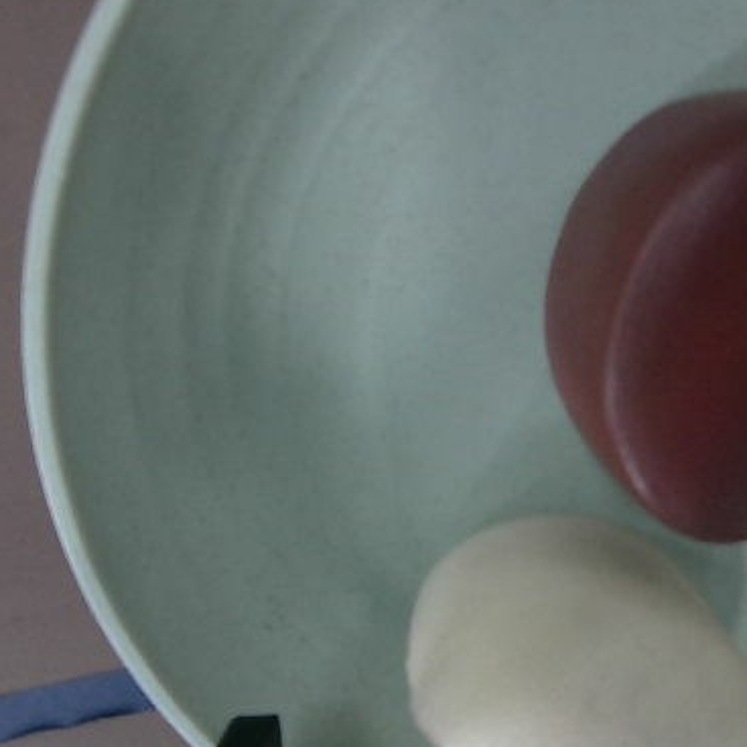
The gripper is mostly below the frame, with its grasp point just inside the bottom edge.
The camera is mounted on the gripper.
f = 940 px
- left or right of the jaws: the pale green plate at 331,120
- left
